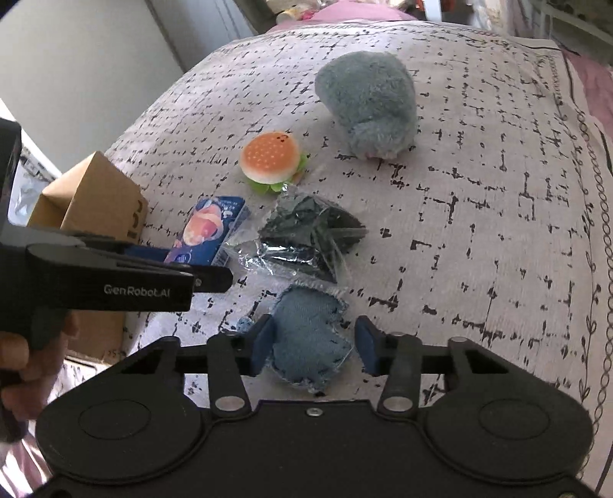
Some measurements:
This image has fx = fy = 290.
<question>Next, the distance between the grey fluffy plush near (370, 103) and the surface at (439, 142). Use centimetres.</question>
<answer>7.7 centimetres</answer>
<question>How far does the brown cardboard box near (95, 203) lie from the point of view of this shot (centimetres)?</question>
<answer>21.1 centimetres</answer>
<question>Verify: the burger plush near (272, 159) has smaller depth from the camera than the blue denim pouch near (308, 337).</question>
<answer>no</answer>
